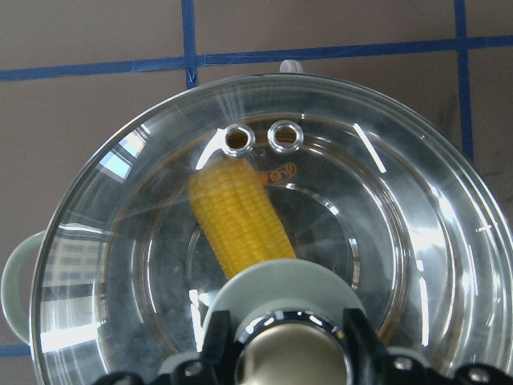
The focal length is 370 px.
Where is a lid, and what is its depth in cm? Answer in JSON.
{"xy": [378, 202], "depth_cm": 25.1}
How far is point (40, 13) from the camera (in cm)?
31.2
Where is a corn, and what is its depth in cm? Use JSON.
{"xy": [237, 218], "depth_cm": 23.7}
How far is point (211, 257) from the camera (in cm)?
26.8
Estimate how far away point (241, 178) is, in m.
0.24
